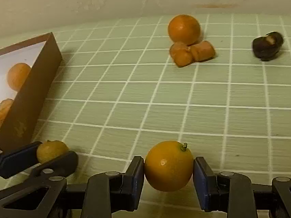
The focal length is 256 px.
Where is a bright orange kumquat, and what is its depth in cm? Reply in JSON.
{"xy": [168, 166], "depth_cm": 13.0}
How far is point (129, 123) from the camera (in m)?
0.24
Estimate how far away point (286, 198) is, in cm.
7.4
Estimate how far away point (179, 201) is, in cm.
17.2
